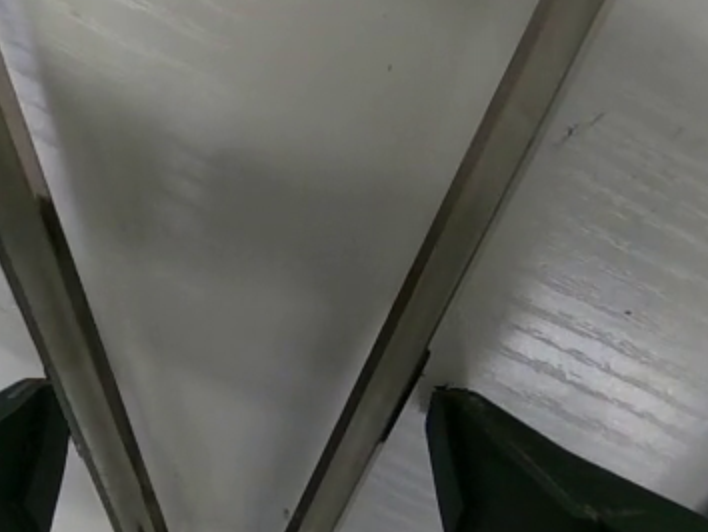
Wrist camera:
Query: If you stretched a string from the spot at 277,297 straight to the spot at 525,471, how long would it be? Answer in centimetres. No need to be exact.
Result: 6 cm
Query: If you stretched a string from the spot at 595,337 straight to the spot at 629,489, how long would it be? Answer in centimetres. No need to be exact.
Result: 5 cm
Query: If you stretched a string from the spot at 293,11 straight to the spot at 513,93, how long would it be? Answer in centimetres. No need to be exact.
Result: 4 cm
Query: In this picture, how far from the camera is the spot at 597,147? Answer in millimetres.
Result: 128 mm
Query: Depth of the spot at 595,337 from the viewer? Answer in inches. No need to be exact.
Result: 6 in
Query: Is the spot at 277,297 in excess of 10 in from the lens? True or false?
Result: false
